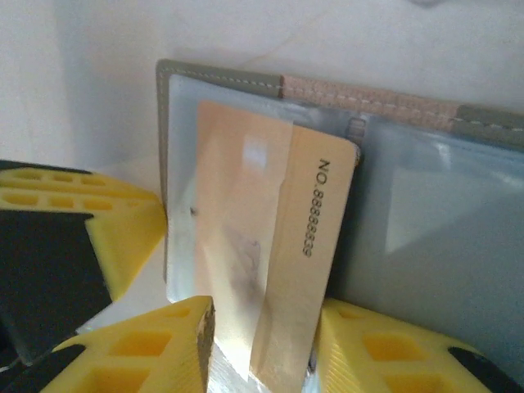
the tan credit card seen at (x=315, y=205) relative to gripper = Right: 1 centimeter, up: 3 centimeters and forward: 0 centimeters.
